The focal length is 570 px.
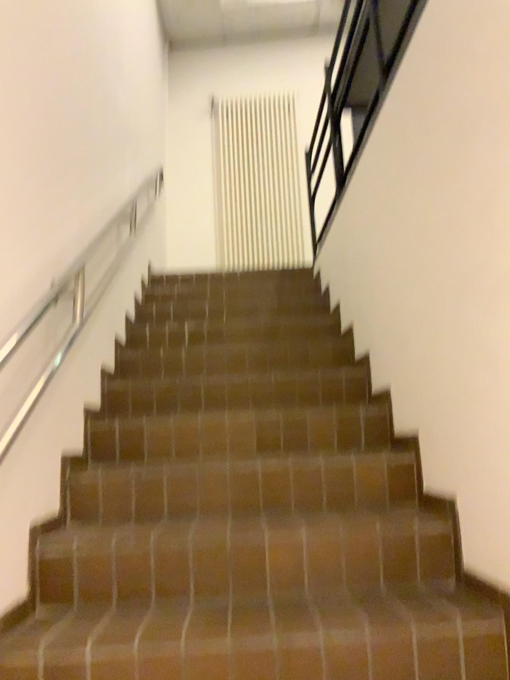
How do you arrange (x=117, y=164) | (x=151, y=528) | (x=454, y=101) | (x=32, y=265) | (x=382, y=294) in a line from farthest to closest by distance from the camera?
(x=117, y=164)
(x=382, y=294)
(x=151, y=528)
(x=32, y=265)
(x=454, y=101)

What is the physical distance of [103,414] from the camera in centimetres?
242

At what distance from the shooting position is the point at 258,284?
438 centimetres

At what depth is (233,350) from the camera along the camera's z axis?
3127 millimetres

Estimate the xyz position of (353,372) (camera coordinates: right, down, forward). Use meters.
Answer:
(0.48, 0.19, 2.73)

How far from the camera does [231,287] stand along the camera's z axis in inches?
172

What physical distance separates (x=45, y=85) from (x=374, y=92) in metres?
1.54

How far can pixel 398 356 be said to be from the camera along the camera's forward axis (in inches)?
81.0

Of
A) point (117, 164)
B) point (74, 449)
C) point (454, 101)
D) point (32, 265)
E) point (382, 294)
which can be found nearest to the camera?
point (454, 101)

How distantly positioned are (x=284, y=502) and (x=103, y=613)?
2.08ft

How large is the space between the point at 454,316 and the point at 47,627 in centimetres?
136

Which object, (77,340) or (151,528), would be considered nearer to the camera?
(151,528)

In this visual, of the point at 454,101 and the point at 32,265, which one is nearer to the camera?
the point at 454,101

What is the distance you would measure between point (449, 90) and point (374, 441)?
4.27 feet

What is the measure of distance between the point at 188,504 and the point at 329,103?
2131 millimetres

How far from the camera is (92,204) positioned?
2.49 meters

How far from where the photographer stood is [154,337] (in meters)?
3.38

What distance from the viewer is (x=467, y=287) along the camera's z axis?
1.43 meters

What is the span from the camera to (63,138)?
2057 mm

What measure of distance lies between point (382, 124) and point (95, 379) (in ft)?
5.15

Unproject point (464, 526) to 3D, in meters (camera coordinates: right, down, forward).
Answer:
(0.56, 0.52, 1.52)

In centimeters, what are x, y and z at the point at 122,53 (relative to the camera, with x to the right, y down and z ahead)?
(-78, -166, 338)

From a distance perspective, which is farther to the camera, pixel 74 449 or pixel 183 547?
pixel 74 449
